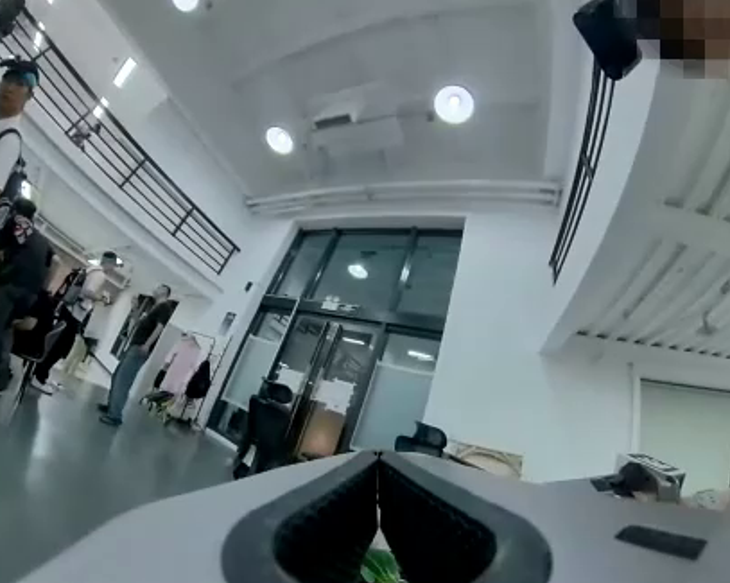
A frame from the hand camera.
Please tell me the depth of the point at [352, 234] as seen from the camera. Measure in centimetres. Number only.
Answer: 572.2
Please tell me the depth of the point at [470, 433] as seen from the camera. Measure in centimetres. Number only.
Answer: 260.8
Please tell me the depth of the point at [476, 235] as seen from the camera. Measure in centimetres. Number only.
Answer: 411.7
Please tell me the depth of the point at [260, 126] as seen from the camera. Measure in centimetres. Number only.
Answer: 494.7
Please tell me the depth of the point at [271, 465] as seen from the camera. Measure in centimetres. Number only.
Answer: 174.8
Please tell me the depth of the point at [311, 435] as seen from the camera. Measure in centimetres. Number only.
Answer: 352.7
